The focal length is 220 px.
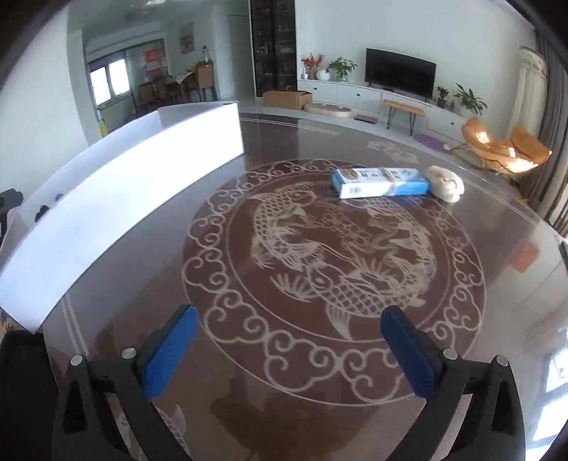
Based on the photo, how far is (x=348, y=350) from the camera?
14.5cm

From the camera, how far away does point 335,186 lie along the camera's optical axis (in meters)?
0.275

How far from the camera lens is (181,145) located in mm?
251

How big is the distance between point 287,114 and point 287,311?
8.667ft

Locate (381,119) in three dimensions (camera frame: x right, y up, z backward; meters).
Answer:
(1.139, 1.511, -2.168)

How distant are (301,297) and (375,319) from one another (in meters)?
0.064

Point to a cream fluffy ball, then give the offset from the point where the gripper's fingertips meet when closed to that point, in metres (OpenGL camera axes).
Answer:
(446,183), offset (0.218, 0.120, -0.107)

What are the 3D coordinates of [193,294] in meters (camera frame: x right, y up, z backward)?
(-0.085, -0.046, -0.181)

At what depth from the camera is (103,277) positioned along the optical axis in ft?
0.630

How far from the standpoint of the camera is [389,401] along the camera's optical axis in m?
0.113

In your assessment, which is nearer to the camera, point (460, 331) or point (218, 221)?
point (460, 331)

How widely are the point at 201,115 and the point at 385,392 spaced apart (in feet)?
1.226

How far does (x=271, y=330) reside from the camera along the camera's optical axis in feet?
0.521

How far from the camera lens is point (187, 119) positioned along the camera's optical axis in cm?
24.2

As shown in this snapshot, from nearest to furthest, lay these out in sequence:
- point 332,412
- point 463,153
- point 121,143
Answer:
1. point 332,412
2. point 121,143
3. point 463,153

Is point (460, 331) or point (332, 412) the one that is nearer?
point (332, 412)

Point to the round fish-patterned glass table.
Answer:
(249, 355)

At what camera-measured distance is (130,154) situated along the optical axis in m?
0.194

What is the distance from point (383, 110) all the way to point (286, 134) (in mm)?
2421
